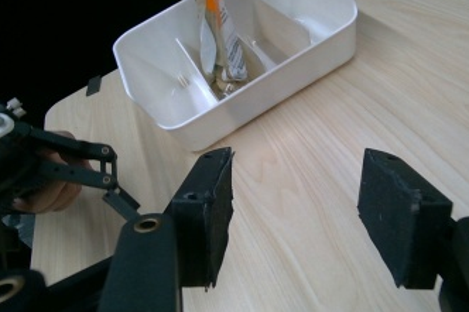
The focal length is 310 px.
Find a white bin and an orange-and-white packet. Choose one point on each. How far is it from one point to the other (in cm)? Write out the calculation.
White bin: pixel (283, 23), depth ≈ 33.0 cm
Orange-and-white packet: pixel (222, 55), depth ≈ 28.9 cm
Gap in the image plane ≈ 7.6 cm
Depth gap = 33.0 - 28.9 = 4.1 cm
Total distance = √(gap in the image plane² + depth gap²) = √(7.6² + 4.1²) = 8.6 cm
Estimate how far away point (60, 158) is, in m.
0.220
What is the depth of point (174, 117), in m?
0.366
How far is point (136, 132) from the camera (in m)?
0.382
